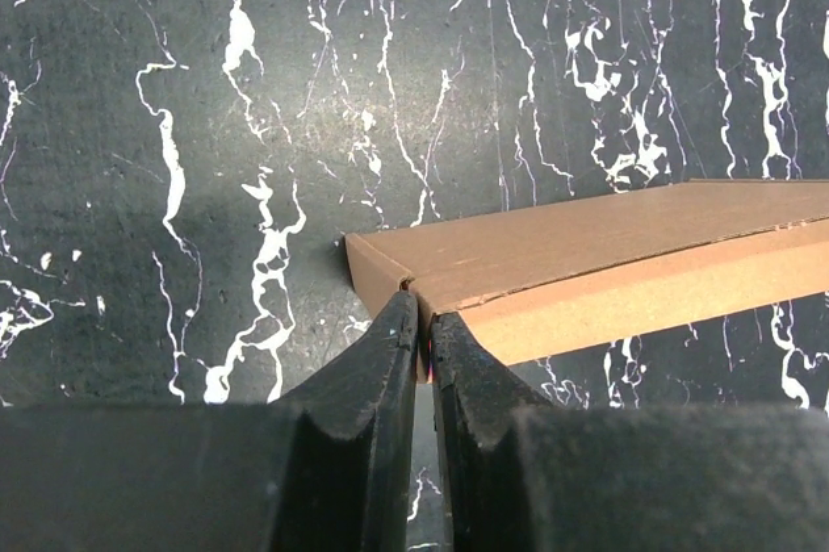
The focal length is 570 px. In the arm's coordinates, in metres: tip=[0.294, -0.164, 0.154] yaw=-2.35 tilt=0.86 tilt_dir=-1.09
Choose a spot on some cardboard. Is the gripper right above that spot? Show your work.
Cardboard: pixel (570, 275)
Spot straight below the gripper: (332, 258)
Offset right in the image: about 0.045 m
Offset up in the image: about 0.007 m (measured parallel to the ground, though from here the point appears below the landing spot)
Image right, in the arm's axes = (cos(yaw), sin(yaw)) = (cos(-2.35), sin(-2.35)) = (-0.703, -0.711)
Image up, in the arm's axes = (-sin(yaw), cos(yaw)) = (0.711, -0.703)
Move = offset right * image right + offset up * image up = 0.045 * (-0.703, -0.711) + 0.007 * (0.711, -0.703) = (-0.027, -0.037) m
Target = tip + move = (0.294, -0.164) + (-0.027, -0.037) = (0.267, -0.201) m
Distance to move = sqrt((-0.027)^2 + (-0.037)^2) = 0.046 m
Lined up (within 0.02 m)? 0.046 >= 0.02, so no
